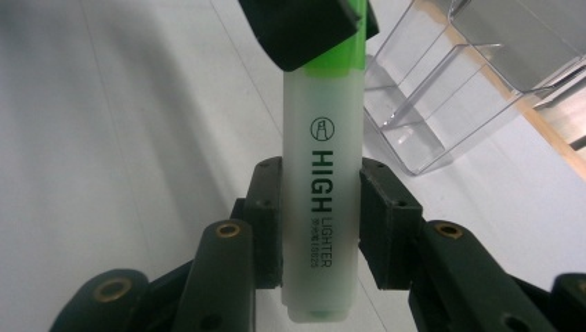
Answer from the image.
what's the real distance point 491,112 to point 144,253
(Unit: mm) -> 188 mm or so.
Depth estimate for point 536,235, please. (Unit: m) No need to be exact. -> Maybe 0.23 m.
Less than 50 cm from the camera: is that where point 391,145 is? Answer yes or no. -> yes
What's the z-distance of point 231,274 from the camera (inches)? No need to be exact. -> Depth: 2 in.
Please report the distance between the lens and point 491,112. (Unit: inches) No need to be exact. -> That's 6 in.
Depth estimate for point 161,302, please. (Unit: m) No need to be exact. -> Depth: 0.06 m.
